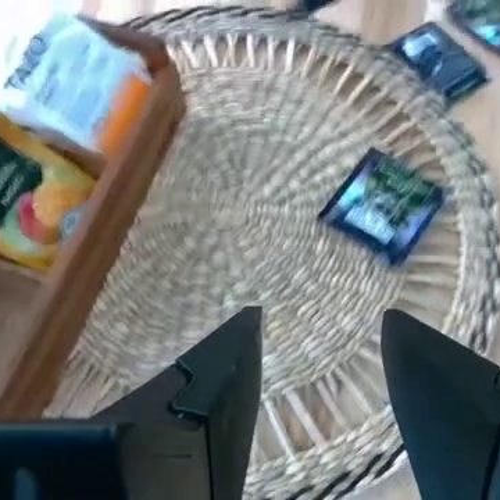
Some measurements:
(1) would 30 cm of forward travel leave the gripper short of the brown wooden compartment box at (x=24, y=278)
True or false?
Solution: False
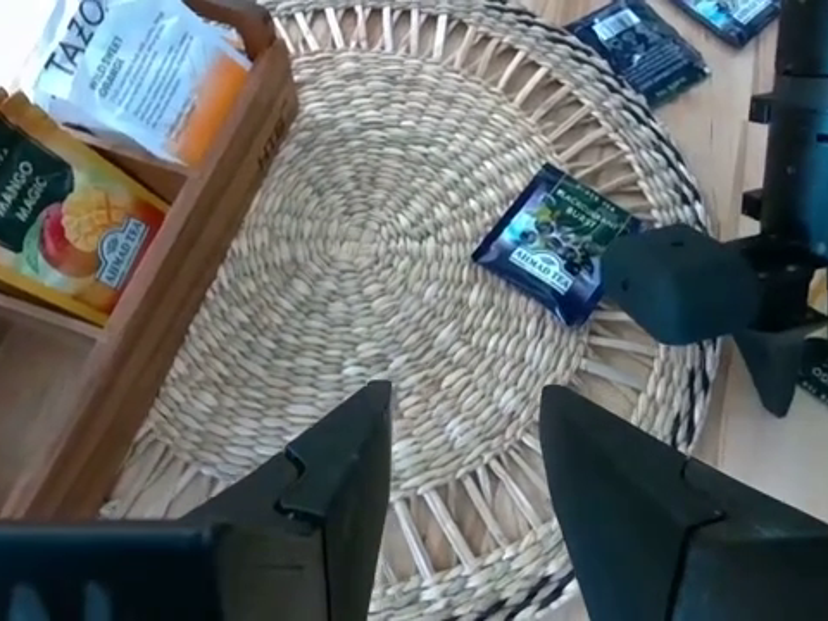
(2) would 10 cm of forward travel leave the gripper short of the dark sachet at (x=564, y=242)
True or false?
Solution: True
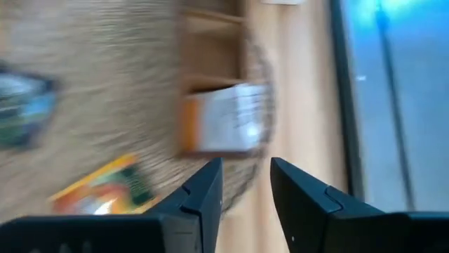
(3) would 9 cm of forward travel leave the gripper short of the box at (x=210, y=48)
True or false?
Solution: True
